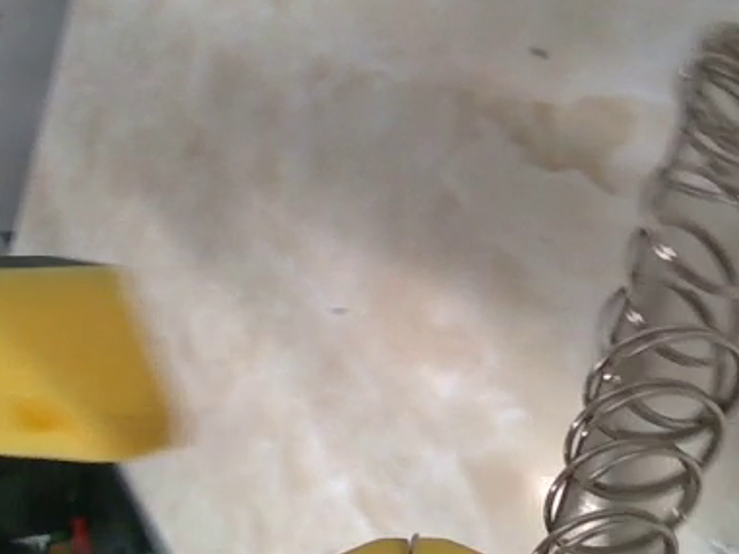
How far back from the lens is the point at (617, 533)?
21.2 centimetres
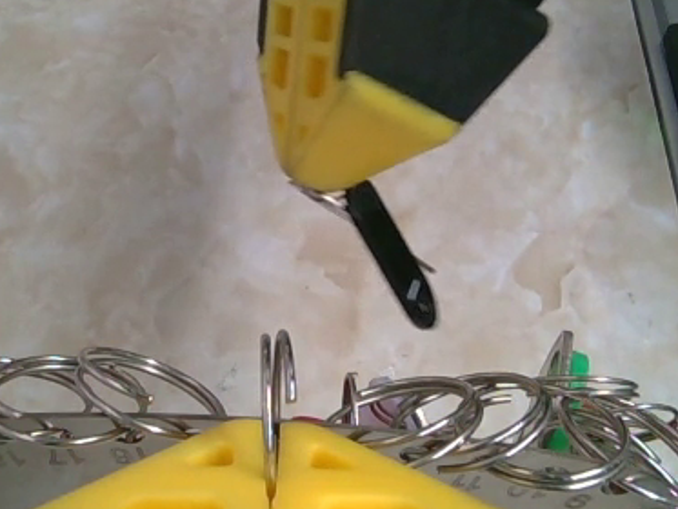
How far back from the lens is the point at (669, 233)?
39.0 centimetres
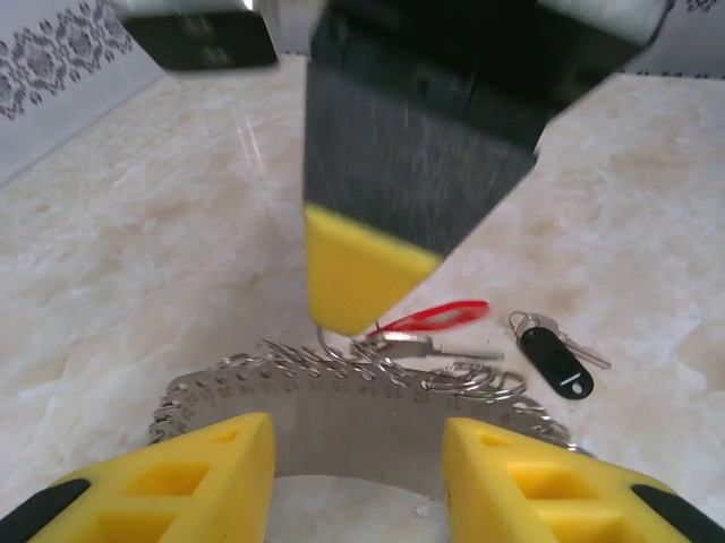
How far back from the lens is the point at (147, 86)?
60.8 centimetres
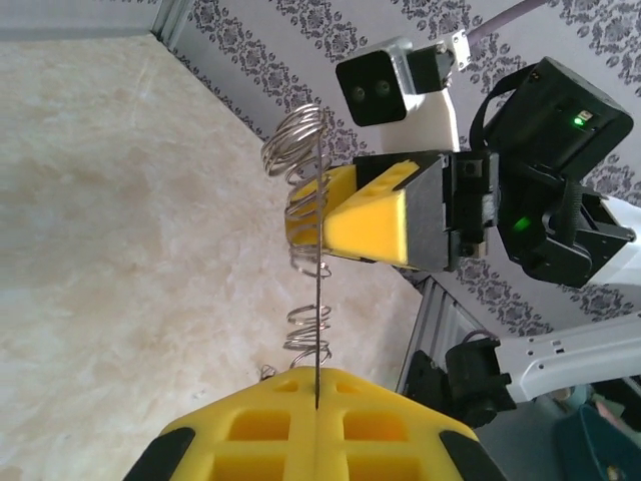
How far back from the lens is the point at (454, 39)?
21.7 centimetres
